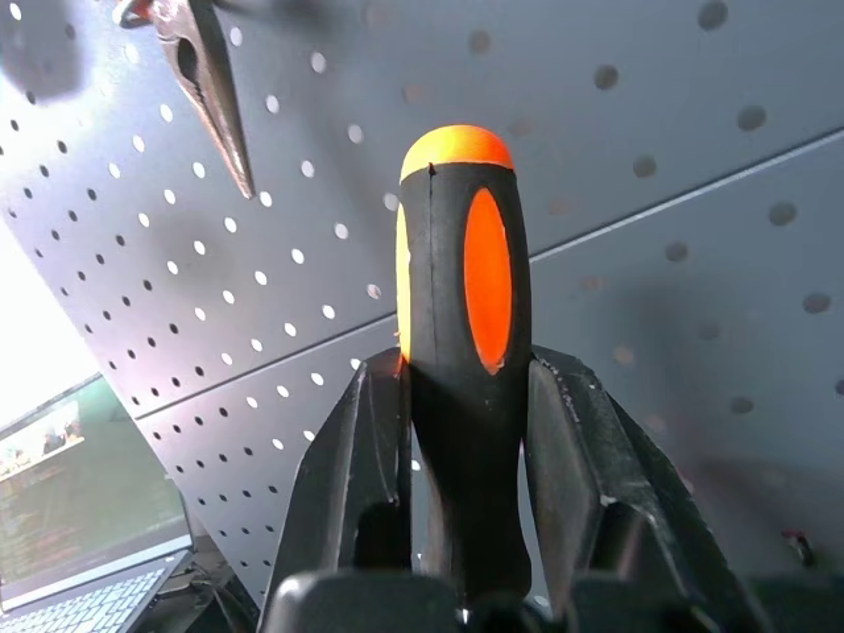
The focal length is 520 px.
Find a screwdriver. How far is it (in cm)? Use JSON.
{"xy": [462, 358], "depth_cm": 8.8}
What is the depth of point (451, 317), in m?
0.088
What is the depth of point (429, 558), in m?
0.096
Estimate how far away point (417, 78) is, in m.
0.170
